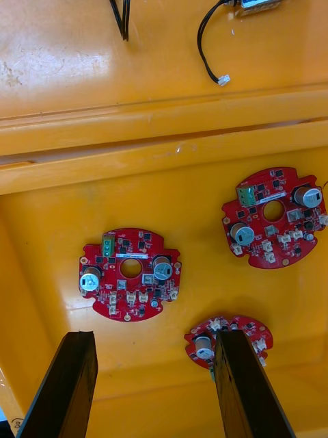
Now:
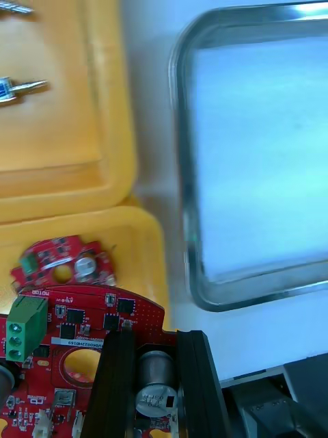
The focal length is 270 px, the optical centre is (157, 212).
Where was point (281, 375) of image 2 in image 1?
out of view
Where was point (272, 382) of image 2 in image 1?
out of view
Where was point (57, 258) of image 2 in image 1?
[271, 192]
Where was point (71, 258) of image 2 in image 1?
[285, 193]
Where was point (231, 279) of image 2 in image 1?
out of view
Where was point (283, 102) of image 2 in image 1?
out of view
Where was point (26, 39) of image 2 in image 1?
out of view
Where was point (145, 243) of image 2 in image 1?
out of view
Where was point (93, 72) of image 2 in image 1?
out of view
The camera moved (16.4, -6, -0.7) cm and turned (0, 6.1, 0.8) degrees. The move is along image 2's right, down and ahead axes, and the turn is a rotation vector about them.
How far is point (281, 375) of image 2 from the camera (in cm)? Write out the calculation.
In image 1: out of view, so can't triangulate
Estimated depth ≈ 63.2 cm
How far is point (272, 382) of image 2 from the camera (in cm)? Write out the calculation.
In image 1: out of view, so can't triangulate
Estimated depth ≈ 62.6 cm
